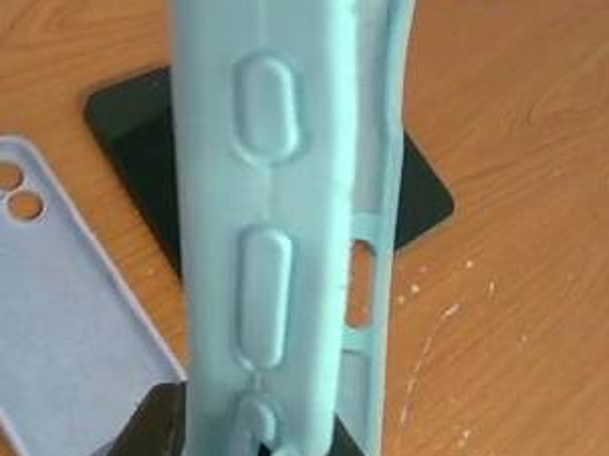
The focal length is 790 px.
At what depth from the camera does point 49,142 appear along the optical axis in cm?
37.7

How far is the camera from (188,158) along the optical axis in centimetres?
5.6

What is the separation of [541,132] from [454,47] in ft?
0.270

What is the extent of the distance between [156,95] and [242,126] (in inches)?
14.54

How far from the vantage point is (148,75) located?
1.350 ft

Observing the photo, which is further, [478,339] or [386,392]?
[478,339]

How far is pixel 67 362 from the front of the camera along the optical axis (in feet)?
1.098

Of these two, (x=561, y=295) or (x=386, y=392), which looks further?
(x=561, y=295)

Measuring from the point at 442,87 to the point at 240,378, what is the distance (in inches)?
19.08

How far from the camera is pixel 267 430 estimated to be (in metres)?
0.067

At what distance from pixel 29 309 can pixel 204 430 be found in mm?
290

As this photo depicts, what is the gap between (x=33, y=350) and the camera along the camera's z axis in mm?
330

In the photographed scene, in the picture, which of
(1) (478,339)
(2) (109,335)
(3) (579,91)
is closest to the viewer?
(2) (109,335)

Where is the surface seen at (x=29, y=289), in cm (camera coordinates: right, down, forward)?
(-12.0, 2.7, 33.9)

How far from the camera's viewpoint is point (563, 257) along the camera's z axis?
1.676 feet

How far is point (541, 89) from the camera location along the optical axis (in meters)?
0.576

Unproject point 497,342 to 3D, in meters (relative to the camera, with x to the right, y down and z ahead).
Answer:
(0.105, 0.062, 0.457)

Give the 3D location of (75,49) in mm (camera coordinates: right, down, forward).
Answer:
(-122, -95, 406)

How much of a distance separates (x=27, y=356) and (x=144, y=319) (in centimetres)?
5.3

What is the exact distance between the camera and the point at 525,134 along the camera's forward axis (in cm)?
54.6

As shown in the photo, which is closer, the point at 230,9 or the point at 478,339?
the point at 230,9

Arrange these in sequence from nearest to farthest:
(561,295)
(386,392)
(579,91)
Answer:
(386,392) → (561,295) → (579,91)

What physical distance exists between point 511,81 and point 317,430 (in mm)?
531
